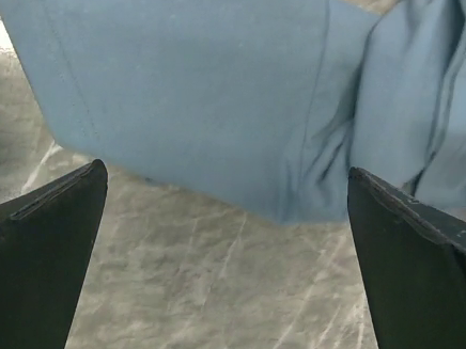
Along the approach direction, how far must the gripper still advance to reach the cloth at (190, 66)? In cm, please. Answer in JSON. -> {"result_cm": 11.9}
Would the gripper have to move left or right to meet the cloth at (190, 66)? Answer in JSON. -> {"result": "left"}
